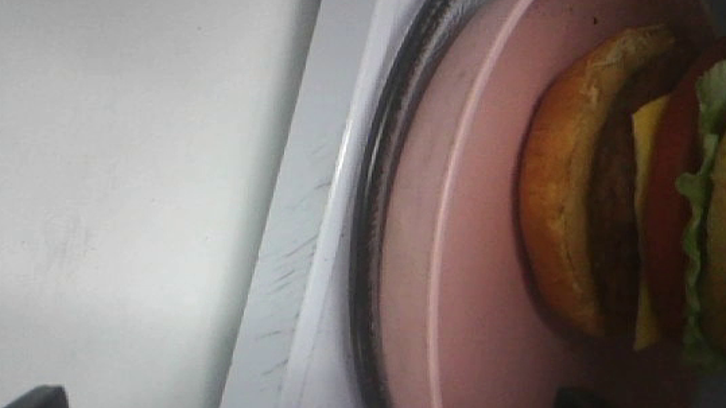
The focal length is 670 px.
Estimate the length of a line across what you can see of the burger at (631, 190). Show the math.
Real span ≈ 10.4 cm
Edges: (631, 28), (631, 338)
Span in the image = 338 - 28 = 310 px
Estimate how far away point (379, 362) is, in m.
0.194
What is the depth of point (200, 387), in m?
0.231
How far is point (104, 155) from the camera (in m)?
0.201
